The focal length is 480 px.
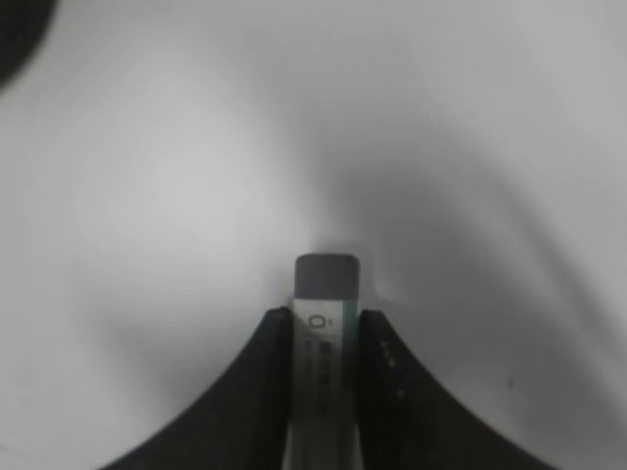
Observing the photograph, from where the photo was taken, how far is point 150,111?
138 millimetres

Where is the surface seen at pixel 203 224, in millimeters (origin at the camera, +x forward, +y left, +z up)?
(140, 32, -2)

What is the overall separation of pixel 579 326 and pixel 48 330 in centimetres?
15.3

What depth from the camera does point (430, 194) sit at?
0.14 meters

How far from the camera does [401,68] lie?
0.14 metres

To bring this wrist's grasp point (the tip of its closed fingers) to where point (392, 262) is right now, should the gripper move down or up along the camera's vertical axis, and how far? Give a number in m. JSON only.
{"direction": "up", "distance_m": 0.019}

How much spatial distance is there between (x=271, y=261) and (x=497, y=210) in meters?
0.07

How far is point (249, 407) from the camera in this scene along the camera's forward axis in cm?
7.6

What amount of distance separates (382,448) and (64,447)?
0.349 ft

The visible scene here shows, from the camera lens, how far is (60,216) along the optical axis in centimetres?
14.0

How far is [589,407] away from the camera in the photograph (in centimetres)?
14.0

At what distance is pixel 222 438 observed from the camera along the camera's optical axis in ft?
0.22

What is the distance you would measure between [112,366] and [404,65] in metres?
0.12

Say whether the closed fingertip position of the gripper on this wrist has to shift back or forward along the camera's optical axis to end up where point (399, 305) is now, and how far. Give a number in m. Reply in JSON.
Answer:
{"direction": "forward", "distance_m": 0.019}

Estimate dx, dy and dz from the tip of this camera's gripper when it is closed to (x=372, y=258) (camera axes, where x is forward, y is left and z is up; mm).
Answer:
(19, -15, 20)

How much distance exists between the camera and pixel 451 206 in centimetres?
13.8

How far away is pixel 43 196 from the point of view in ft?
0.46

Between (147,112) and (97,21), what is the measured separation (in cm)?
2.8

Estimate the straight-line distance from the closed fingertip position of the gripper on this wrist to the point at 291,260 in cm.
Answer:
2.8

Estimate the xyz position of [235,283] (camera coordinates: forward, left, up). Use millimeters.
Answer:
(140, 23, -19)

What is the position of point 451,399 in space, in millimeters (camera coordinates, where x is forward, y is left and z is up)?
(80, -23, -30)
